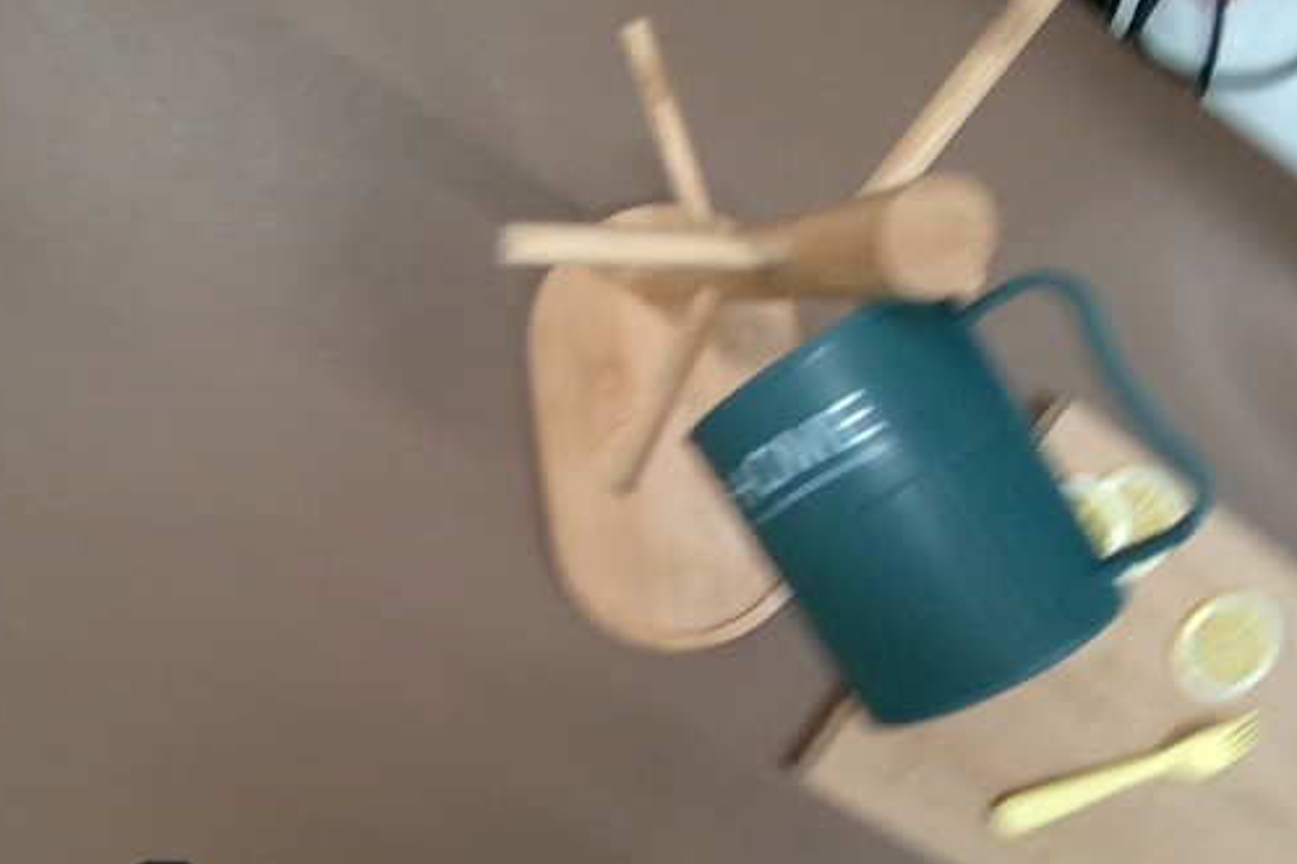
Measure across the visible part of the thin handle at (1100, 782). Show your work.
Real size ≈ 10.7 cm
Edges: (991, 822), (1170, 757)
Apparent size = √((1170 − 991)² + (822 − 757)²) = 190 px
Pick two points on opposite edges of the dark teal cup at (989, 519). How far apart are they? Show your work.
Real size ≈ 9.3 cm
Edges: (856, 313), (1075, 650)
Apparent size = √((1075 − 856)² + (650 − 313)²) = 402 px
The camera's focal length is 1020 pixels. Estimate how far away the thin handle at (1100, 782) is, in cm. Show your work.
Distance from the camera = focal length × real size / apparent size = 1020 × 10.7 / 190 = 57.4 cm
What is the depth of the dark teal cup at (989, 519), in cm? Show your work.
Distance from the camera = focal length × real size / apparent size = 1020 × 9.3 / 402 = 23.6 cm
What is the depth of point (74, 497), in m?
0.48
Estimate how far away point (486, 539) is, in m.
0.51
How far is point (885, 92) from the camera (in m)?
0.48
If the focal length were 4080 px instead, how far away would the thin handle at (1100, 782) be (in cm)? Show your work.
Distance from the camera = focal length × real size / apparent size = 4080 × 10.7 / 190 = 229.8 cm
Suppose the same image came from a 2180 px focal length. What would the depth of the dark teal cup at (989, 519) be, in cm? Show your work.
Distance from the camera = focal length × real size / apparent size = 2180 × 9.3 / 402 = 50.4 cm
